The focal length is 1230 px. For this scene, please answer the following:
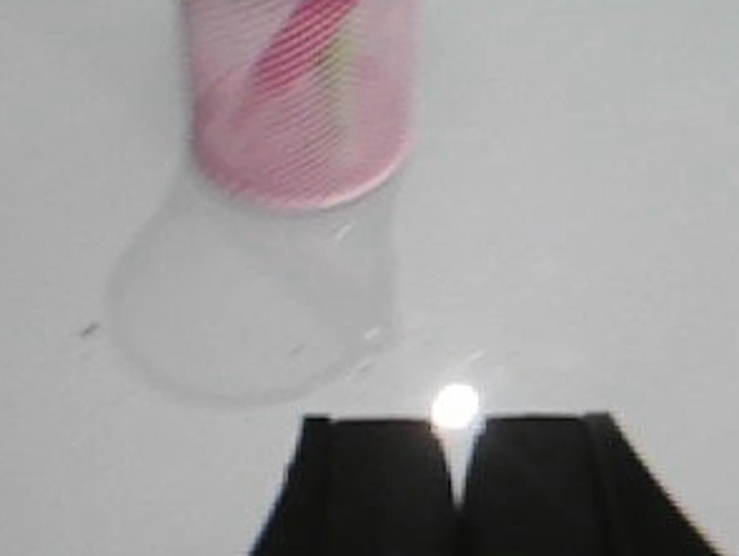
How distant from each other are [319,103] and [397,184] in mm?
56

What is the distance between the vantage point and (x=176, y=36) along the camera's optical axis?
49.0 cm

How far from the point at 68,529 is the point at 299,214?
0.430 feet

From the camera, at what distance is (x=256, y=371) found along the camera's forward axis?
0.389 meters

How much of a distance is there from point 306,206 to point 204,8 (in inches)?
3.35

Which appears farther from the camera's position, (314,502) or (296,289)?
(296,289)

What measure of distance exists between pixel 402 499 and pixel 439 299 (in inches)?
12.01

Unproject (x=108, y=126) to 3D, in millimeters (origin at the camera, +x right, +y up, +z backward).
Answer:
(-96, 56, -458)

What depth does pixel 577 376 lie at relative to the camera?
387 millimetres

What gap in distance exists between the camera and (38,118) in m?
0.460

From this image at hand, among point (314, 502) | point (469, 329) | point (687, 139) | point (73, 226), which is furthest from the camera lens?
point (687, 139)

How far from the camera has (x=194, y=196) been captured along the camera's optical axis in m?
0.435

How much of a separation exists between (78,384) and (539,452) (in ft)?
0.975

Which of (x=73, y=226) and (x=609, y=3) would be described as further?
(x=609, y=3)

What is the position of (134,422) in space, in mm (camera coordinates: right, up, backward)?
(-70, -42, -378)

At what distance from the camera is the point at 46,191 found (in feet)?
1.434

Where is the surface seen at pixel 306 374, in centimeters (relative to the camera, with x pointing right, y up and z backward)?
(-1.9, -3.0, -38.8)

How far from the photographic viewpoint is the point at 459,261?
0.417m

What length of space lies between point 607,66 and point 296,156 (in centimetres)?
14.3

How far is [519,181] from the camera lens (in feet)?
1.444

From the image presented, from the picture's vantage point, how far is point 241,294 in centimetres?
40.8

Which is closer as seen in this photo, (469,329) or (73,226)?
(469,329)

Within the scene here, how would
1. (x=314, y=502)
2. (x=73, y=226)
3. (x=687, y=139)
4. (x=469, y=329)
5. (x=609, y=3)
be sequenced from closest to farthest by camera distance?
(x=314, y=502), (x=469, y=329), (x=73, y=226), (x=687, y=139), (x=609, y=3)
